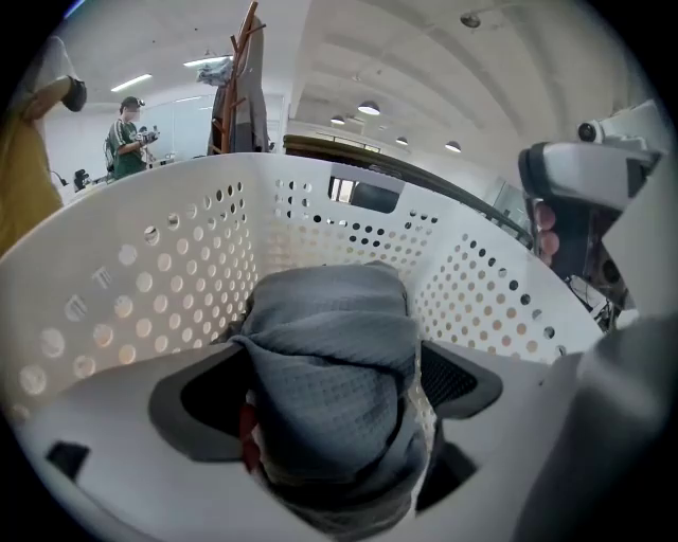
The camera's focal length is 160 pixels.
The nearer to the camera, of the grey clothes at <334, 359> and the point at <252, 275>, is the grey clothes at <334, 359>.
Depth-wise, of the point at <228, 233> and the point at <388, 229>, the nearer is the point at <228, 233>.
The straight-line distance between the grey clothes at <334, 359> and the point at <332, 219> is 0.137 m.
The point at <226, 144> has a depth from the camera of 0.516 m.
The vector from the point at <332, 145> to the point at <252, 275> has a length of 0.538 m.
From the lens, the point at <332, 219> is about 0.173 m away.
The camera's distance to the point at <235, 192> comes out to 0.116 m.
